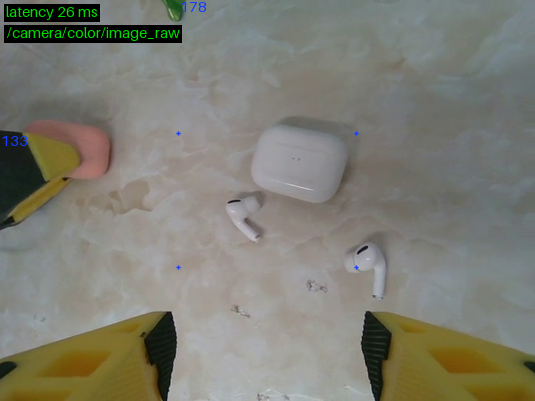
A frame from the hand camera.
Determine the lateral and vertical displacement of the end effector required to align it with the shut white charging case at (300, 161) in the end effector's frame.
right: 19 mm, then up: 8 mm

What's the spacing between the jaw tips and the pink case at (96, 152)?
about 226 mm

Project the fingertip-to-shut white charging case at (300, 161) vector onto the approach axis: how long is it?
about 124 mm

